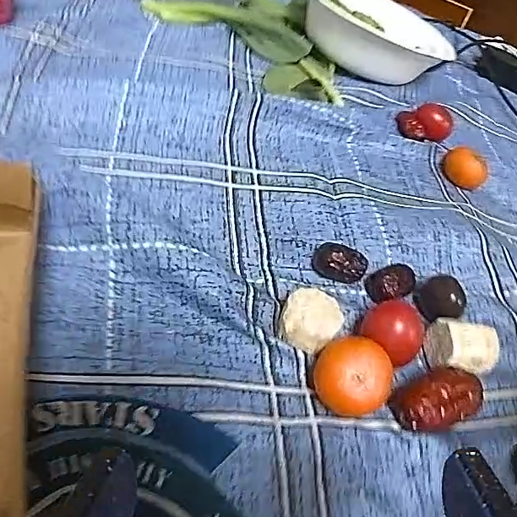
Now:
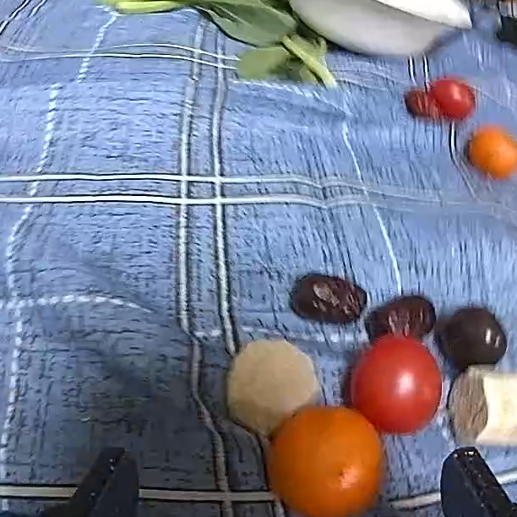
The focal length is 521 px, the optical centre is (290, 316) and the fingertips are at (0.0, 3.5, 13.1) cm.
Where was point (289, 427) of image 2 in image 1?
[329, 348]
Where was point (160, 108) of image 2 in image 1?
[210, 111]
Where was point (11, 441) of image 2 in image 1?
[114, 344]
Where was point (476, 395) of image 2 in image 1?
[444, 336]
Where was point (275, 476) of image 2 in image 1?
[315, 379]
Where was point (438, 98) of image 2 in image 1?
[423, 119]
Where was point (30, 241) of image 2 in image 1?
[124, 200]
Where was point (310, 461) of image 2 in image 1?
[342, 372]
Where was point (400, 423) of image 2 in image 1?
[394, 348]
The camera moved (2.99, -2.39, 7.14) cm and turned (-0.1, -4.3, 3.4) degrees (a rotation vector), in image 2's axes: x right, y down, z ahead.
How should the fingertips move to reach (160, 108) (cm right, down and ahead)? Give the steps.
Same point in image 1: (210, 111)
Lens distortion: large, but it has little effect on this depth
With the camera's turn undone = (210, 111) rotated by (0.1, 4.3, -3.4) degrees = (238, 116)
Shift in x = 238 - 160 = 78 px
Pixels from centre = 238 - 290 = -52 px
Depth = (focal length * move right - pixels from centre * move ahead) / shift = (521 * 2.99 - (-52) * 7.14) / 78 = (1557.79 - (-371.28)) / 78 = 1929.07 / 78 = 24.7 cm
Right of the camera ~ -6.7 cm
Down from the camera ~ -10.7 cm
From the fingertips = (right, down, depth) - fingertips = (-6.7, -10.7, 24.7) - (0.0, 3.5, 13.1) = (-6.7, -14.2, 11.6) cm
Between the fingers? no
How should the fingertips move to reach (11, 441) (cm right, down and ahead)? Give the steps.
Same point in image 1: (114, 344)
Lens distortion: too large to triangulate
Depth by eye ~ 14.3 cm
Right of the camera ~ -8.7 cm
Down from the camera ~ 3.9 cm
From the fingertips = (right, down, depth) - fingertips = (-8.7, 3.9, 14.3) - (0.0, 3.5, 13.1) = (-8.7, 0.4, 1.2) cm
Between the fingers? no
